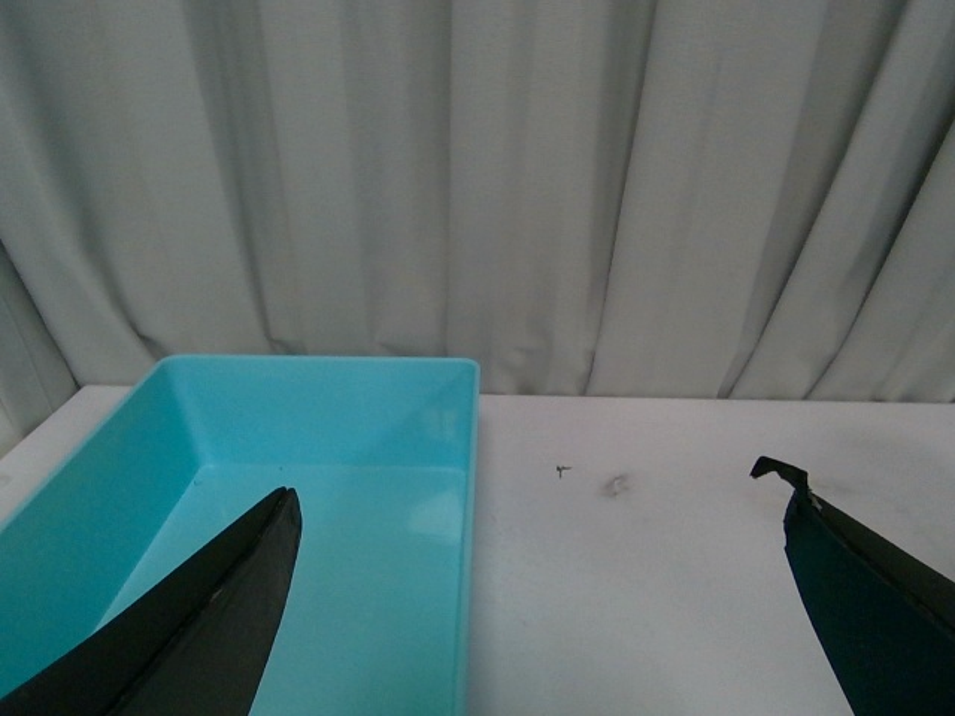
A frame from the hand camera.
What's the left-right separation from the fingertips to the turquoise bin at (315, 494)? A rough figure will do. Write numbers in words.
left by one hundred thirty-five millimetres
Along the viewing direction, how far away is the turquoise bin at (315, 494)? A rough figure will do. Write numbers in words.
four hundred sixty-five millimetres
